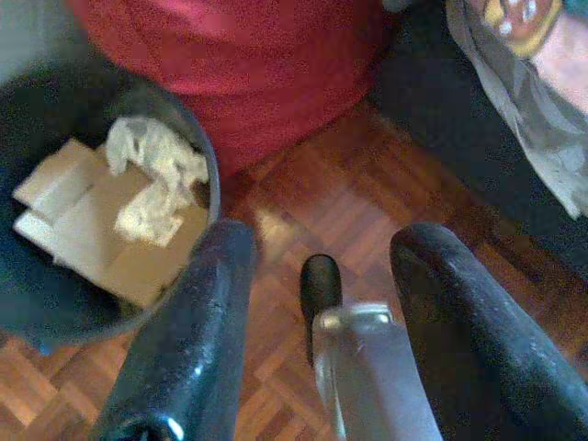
**What's the depth to the dark round bin at (110,201), in inches? Answer in JSON.**
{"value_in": 20.2}

**How far is pixel (28,386) from the dark round bin at (110,201), in inches? Answer in JSON.**
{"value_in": 15.3}

**What distance separates pixel (519,18) from the camera, in inches? Answer in JSON.**
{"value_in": 12.2}

**Could you check if the brown wood floor at (367,194) is closer to the camera than 10 inches? Answer in JSON.**
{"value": false}

**What is the depth value of pixel (217,74), in inches? Answer in JSON.**
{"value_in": 15.8}

**Estimate how far from the lens pixel (254,155) is. (Unit: inches) Answer in JSON.**
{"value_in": 23.5}

**Quick one: depth of pixel (554,208), in inches? Answer in JSON.**
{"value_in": 20.1}

**Could you estimate how far pixel (363,98) is from the camera, in inches? Answer in JSON.**
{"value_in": 27.4}

